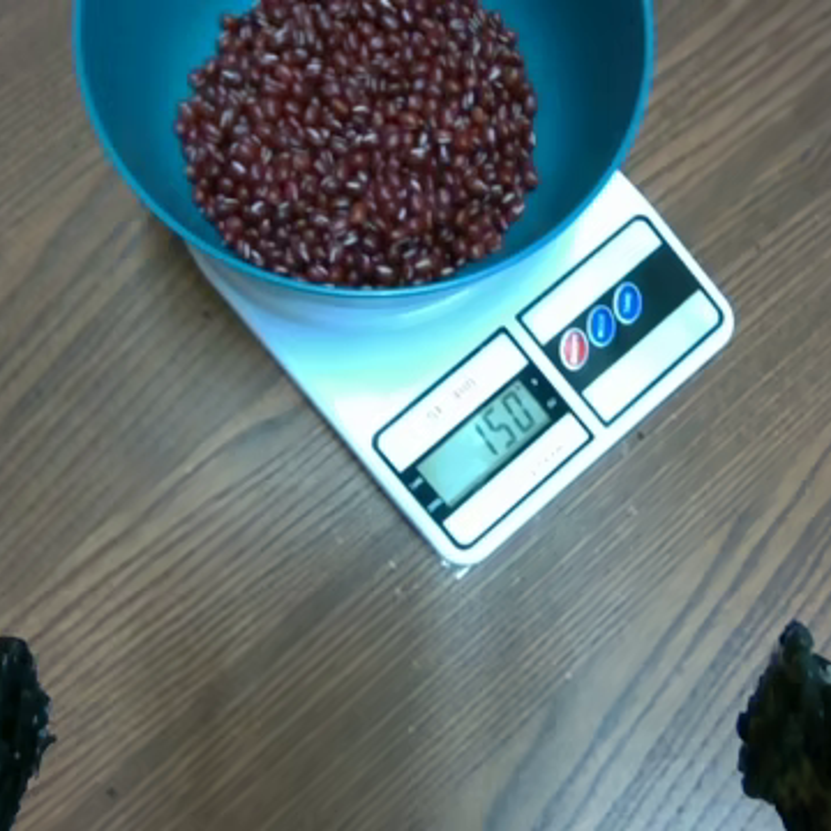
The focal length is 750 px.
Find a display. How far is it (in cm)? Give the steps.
Pixel: (472, 453)
Opposite edges: (434, 487), (535, 399)
Size in the image = √((535 − 434)² + (487 − 399)²) = 134 px
Real size ≈ 5.1 cm
Depth = focal length × real size ÷ size in the image = 750 × 5.1 ÷ 134 = 28.5 cm
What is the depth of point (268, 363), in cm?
30.1
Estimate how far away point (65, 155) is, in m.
0.310
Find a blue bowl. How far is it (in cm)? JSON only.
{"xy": [144, 38], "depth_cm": 24.1}
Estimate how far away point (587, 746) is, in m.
0.285
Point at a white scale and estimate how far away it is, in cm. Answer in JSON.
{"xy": [483, 388], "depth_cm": 28.4}
